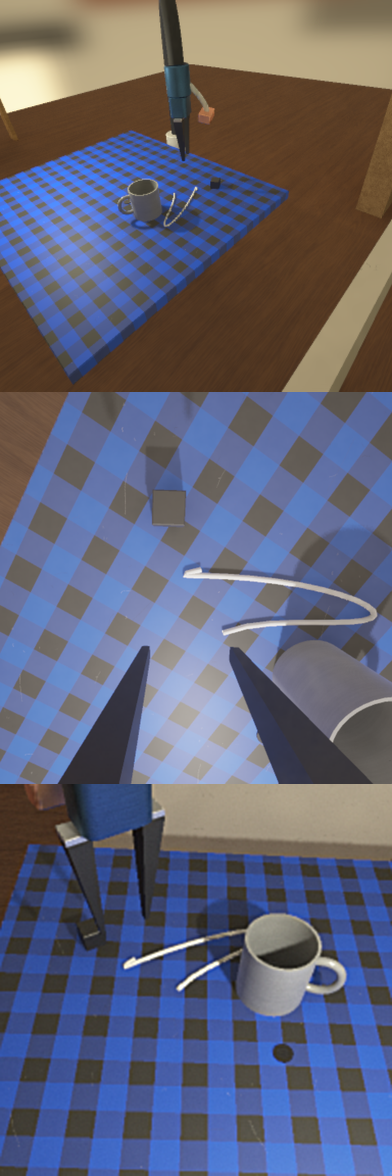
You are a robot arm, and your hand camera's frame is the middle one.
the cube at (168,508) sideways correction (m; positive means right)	-0.013
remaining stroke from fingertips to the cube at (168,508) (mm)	78
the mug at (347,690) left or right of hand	right
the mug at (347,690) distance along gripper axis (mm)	35
